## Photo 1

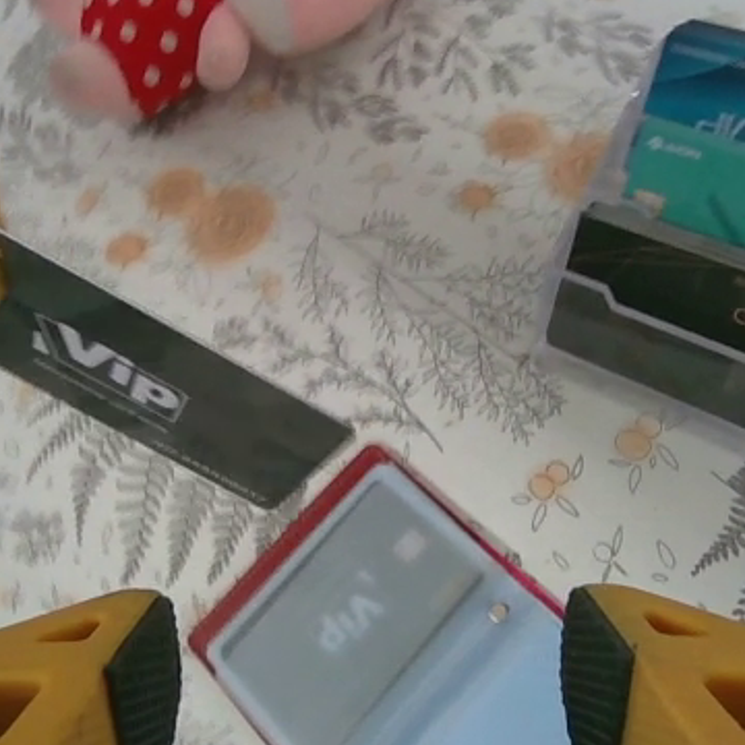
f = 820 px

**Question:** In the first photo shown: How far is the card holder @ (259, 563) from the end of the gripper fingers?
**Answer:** 231 mm

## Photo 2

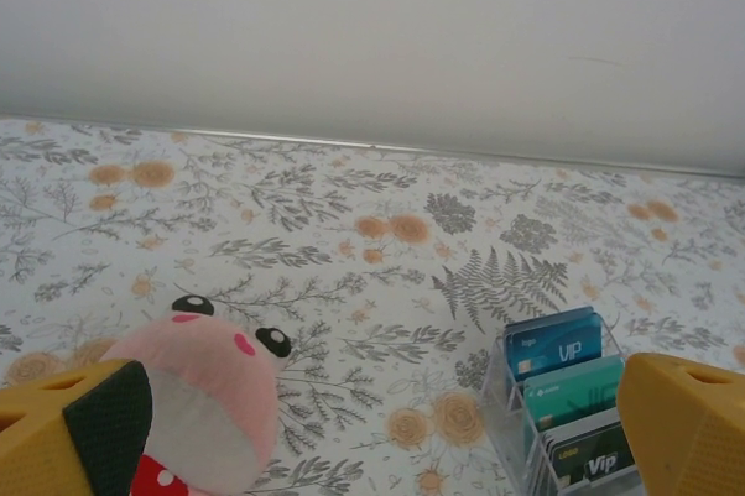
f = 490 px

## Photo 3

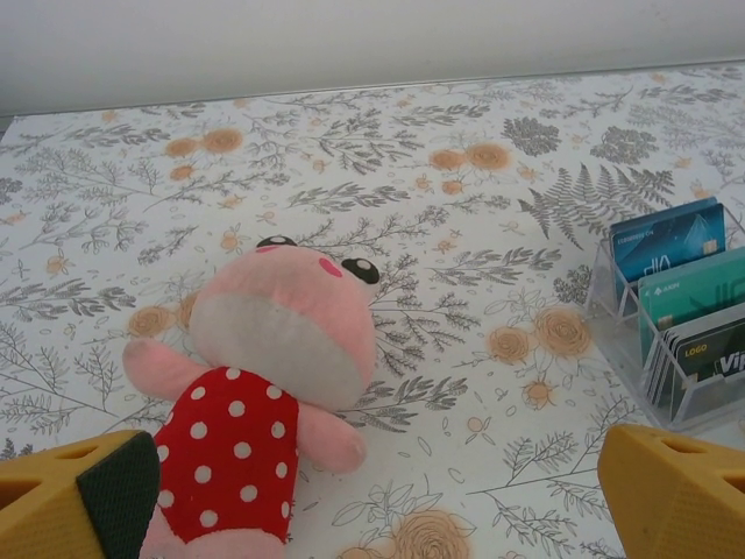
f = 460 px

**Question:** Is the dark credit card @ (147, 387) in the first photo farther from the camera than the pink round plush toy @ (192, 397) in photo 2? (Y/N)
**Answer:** N

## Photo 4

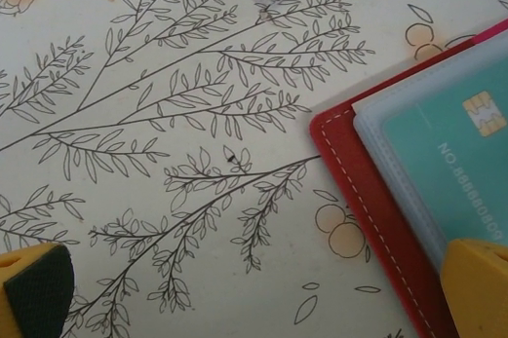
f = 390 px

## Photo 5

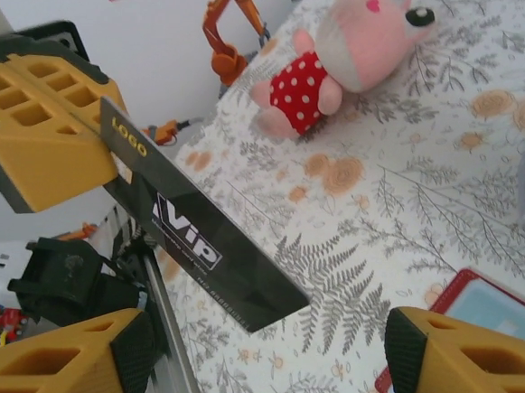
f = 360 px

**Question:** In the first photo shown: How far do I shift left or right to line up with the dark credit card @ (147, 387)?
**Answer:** 41 mm left

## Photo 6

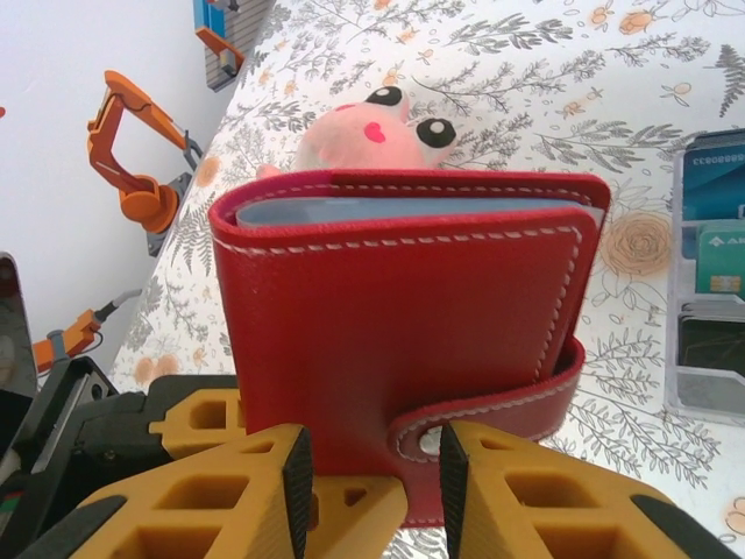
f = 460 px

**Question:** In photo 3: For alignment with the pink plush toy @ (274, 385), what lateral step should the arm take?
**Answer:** 52 mm left

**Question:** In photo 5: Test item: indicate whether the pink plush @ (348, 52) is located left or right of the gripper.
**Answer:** right

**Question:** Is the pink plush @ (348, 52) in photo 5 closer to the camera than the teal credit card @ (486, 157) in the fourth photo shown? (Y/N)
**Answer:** N

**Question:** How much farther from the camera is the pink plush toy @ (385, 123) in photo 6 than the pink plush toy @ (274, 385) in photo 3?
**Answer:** 73 mm

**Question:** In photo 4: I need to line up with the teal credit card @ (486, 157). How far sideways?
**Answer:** 62 mm right

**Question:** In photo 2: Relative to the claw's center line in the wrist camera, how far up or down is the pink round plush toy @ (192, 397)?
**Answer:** 134 mm down

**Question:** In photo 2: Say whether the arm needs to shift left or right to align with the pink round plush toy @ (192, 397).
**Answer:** left

